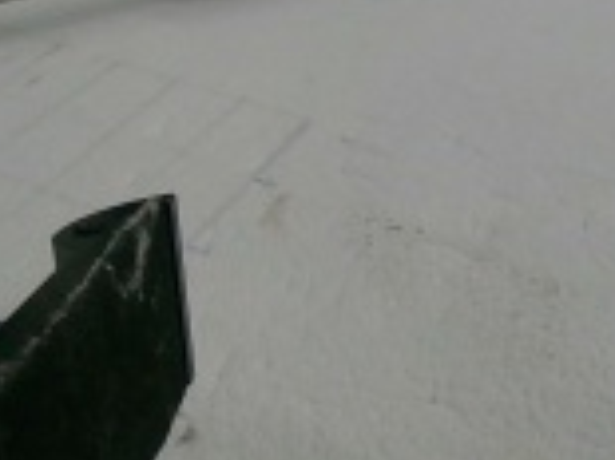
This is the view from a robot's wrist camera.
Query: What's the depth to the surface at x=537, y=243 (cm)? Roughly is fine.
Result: 17 centimeters
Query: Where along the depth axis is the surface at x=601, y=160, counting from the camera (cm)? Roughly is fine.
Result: 19 centimeters
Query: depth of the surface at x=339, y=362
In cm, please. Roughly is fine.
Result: 15 centimeters
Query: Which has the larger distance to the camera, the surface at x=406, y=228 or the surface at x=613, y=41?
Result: the surface at x=613, y=41
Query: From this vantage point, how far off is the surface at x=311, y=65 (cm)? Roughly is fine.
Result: 23 centimeters
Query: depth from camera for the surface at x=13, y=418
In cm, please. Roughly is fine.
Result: 7 centimeters
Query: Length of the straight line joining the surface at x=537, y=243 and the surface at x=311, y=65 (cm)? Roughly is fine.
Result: 8 centimeters
